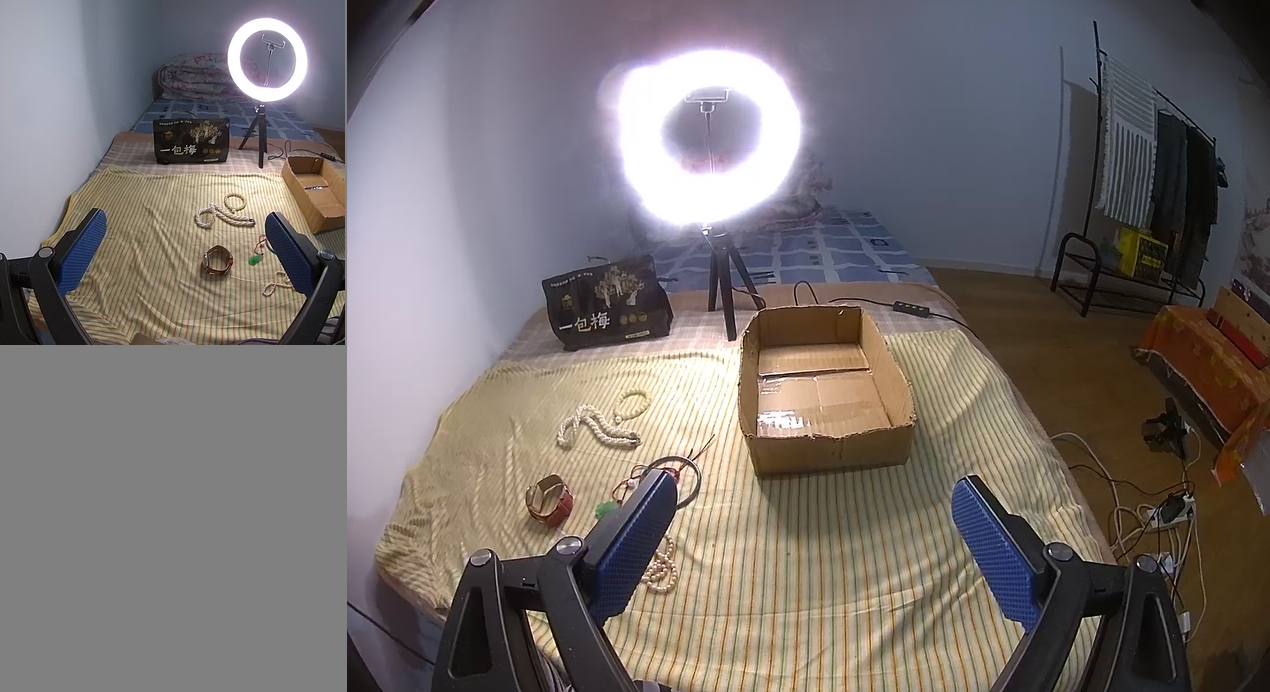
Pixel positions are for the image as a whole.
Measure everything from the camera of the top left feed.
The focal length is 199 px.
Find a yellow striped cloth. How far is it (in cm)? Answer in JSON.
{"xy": [151, 210], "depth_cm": 45.9}
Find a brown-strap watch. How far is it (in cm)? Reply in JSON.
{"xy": [217, 260], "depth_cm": 34.9}
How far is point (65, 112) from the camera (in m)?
0.432
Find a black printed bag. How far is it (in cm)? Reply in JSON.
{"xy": [191, 141], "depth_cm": 61.4}
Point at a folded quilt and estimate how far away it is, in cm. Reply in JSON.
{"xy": [196, 77], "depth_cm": 126.1}
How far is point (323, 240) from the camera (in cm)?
35.2
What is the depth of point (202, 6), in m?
1.361
